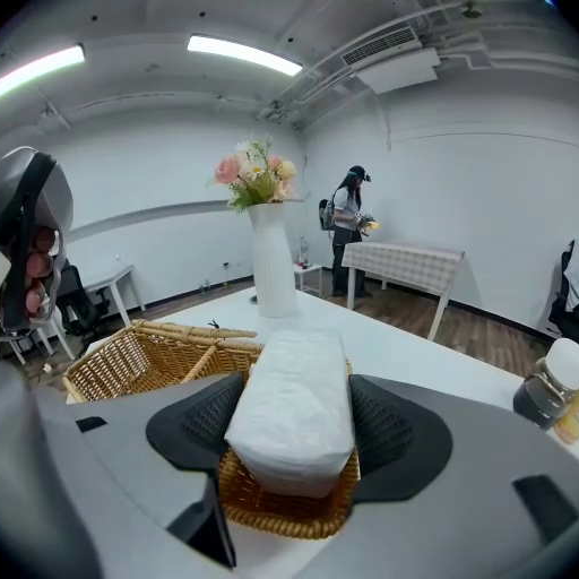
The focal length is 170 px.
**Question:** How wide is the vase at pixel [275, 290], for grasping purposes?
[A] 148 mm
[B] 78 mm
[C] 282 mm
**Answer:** B

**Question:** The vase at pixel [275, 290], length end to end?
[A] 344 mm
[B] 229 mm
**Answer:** B

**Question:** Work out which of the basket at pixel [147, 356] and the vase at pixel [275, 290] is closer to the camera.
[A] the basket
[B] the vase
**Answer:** A

